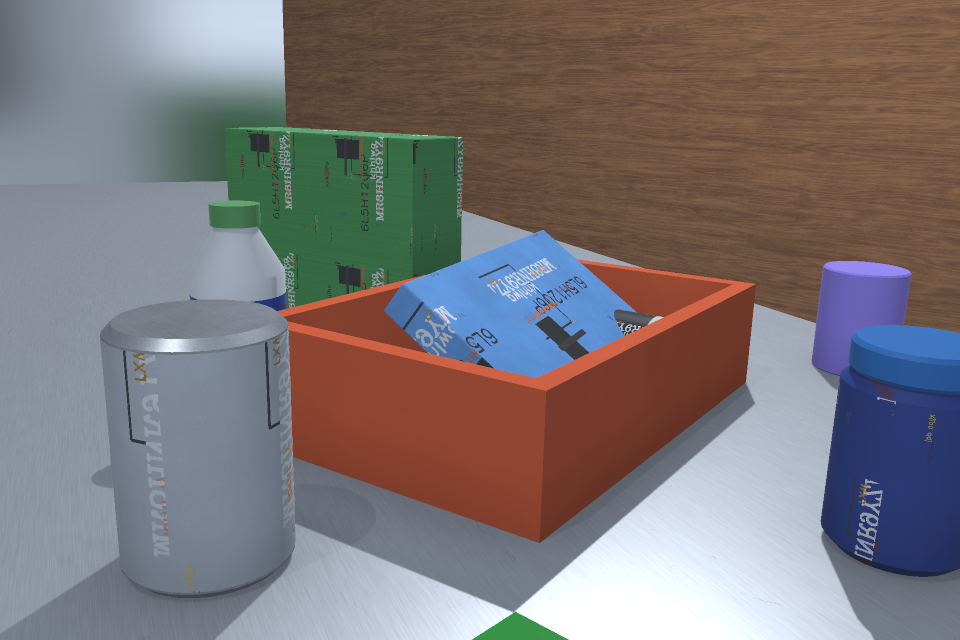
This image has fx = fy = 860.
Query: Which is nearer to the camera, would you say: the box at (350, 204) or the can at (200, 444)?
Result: The can
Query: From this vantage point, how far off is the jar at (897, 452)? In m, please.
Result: 0.368 m
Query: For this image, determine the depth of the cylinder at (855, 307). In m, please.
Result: 0.647 m
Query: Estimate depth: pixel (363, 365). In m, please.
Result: 0.447 m
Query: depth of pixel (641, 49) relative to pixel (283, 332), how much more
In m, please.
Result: 3.674 m
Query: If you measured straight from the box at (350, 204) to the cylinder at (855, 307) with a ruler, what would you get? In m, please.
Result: 0.390 m
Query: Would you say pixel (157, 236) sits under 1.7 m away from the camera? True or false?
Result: True
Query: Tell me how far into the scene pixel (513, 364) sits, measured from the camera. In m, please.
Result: 0.479 m
